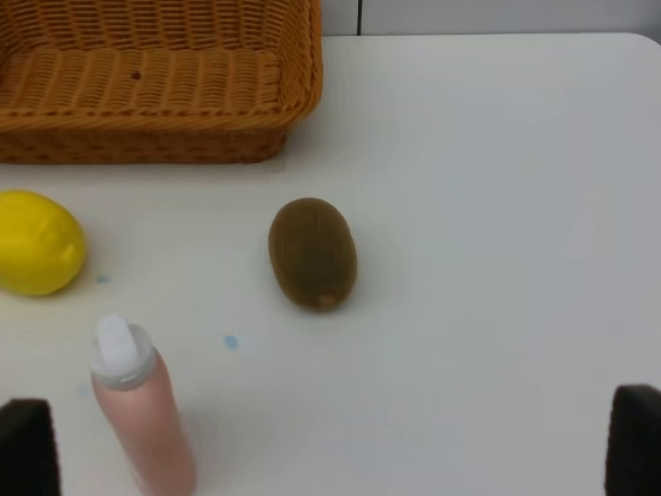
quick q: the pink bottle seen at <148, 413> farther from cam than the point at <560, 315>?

No.

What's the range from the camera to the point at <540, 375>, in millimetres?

454 mm from the camera.

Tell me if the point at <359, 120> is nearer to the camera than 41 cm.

No.

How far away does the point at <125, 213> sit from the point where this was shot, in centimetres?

The depth is 51.5 cm.

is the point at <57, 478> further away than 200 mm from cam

No.

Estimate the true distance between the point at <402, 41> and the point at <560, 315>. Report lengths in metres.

Roughly 0.321 m in a straight line.

